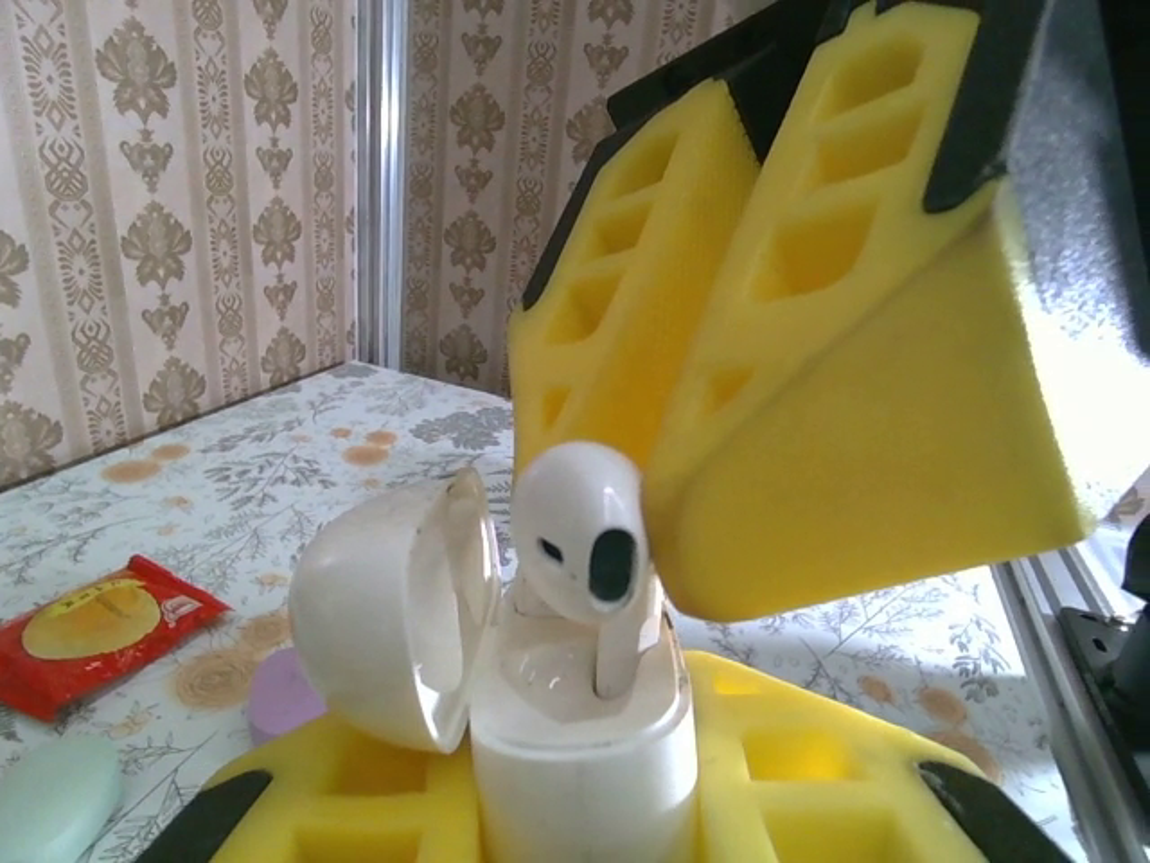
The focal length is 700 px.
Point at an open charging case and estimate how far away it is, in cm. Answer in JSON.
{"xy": [593, 729], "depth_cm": 5.5}
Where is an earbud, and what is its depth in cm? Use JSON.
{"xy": [579, 531], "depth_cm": 5.7}
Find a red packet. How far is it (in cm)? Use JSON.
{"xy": [99, 630], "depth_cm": 36.6}
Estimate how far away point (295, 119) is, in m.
0.705
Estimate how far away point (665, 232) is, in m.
0.080
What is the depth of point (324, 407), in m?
0.721
